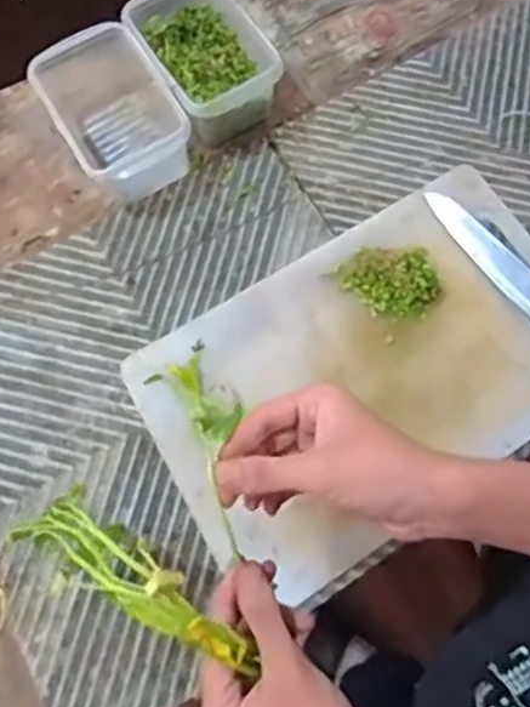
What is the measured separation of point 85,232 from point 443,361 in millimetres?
367

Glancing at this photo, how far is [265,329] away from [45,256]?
0.744ft

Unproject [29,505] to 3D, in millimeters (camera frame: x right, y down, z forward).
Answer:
(-195, 119, 657)

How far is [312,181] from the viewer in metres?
0.71

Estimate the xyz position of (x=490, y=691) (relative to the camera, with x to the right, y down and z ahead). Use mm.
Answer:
(143, 205, 493)

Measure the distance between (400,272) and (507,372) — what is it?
0.434ft

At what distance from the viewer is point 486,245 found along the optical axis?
684mm

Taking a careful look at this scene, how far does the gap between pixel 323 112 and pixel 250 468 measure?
44.0 cm

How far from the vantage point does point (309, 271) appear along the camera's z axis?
68.7cm

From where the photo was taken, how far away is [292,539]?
2.073ft

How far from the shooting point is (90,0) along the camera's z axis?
4.537 ft

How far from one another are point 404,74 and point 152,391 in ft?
1.39

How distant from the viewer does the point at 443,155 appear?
71.4 centimetres

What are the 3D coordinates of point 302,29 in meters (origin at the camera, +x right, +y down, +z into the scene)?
(0.042, -0.366, 0.760)

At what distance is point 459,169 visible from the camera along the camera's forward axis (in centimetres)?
70.4

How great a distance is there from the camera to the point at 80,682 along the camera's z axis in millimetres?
624

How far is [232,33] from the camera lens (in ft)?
2.27

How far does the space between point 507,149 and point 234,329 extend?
1.107 feet
